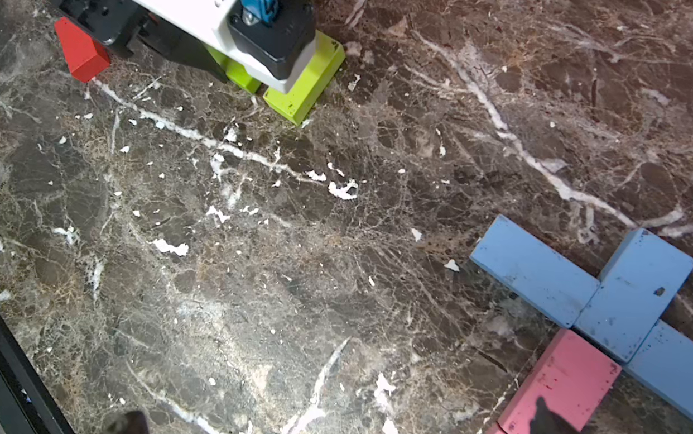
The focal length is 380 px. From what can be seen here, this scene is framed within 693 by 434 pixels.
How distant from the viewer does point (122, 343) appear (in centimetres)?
27.3

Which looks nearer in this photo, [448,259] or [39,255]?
[448,259]

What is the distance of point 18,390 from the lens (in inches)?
11.31

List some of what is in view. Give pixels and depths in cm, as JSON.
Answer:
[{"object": "pink block", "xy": [558, 381], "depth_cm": 19.8}]

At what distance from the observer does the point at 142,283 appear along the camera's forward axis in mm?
278

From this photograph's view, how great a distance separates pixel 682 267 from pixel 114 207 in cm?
37.3

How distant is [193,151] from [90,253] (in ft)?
0.37

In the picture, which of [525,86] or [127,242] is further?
[127,242]

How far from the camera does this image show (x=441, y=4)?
0.27m

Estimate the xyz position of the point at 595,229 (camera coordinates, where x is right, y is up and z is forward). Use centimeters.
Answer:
(14.3, -0.7, 22.1)

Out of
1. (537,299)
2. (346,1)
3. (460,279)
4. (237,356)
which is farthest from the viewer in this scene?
(346,1)

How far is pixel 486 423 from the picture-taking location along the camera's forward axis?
0.21m

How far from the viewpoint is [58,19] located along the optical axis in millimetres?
356

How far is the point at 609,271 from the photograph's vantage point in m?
0.20

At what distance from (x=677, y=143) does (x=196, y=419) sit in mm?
335

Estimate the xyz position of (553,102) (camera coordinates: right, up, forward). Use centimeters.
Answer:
(13.0, 6.7, 24.0)

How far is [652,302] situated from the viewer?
19.6 centimetres

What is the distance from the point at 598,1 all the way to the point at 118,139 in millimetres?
367
